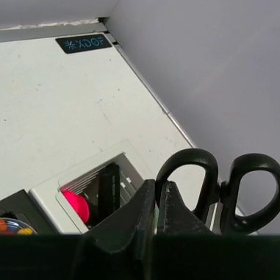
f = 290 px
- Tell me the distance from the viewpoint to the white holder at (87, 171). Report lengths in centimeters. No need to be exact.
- 25 cm
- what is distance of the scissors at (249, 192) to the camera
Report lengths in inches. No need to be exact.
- 22 in
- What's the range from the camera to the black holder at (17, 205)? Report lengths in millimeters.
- 207 mm
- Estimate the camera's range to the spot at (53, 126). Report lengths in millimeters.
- 412 mm
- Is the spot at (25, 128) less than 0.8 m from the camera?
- yep
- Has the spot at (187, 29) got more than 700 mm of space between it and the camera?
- nope
